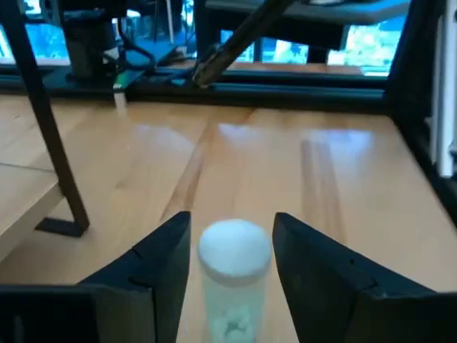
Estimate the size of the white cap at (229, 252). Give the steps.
Actual size ≈ 2.4 cm
Opposite edges: (198, 252), (270, 252)
Size in pixels = 270 − 198 = 72 px
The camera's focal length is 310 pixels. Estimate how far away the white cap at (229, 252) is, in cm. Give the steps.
Depth = focal length × actual size / size in pixels = 310 × 2.4 / 72 = 10.3 cm
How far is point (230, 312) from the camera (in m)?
0.11
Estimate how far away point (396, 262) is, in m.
0.17
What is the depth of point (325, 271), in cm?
6.7
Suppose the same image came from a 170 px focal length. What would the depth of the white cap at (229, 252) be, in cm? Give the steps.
Depth = focal length × actual size / size in pixels = 170 × 2.4 / 72 = 5.7 cm
